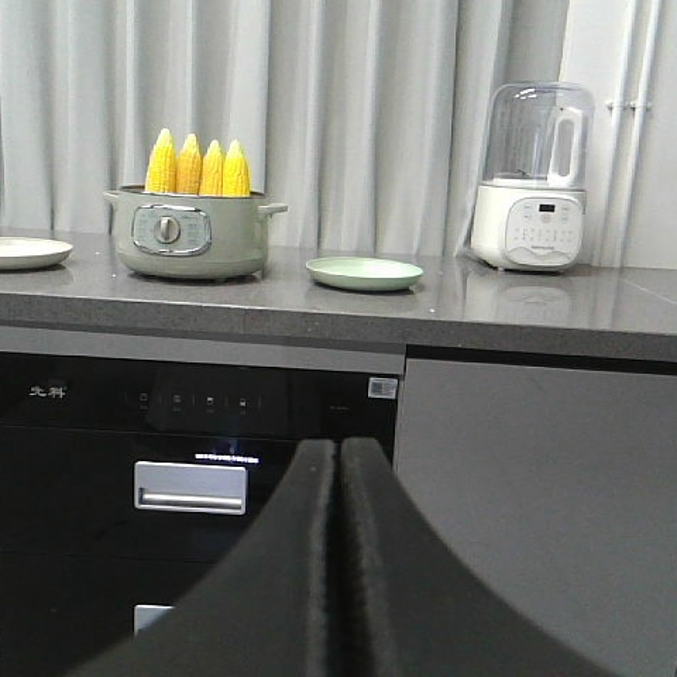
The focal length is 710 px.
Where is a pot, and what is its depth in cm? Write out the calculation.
Location: (169, 233)
Opposite edges: (112, 229), (267, 238)
Apparent size = sqrt((267 - 112)^2 + (238 - 229)^2) = 155 px
Real size ≈ 24.0 cm
Depth = focal length * real size / apparent size = 710 * 24.0 / 155 = 109.9 cm
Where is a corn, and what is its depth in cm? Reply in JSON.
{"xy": [161, 168], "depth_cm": 116.8}
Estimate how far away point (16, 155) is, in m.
1.55
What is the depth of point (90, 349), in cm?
99.1
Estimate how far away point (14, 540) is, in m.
1.07
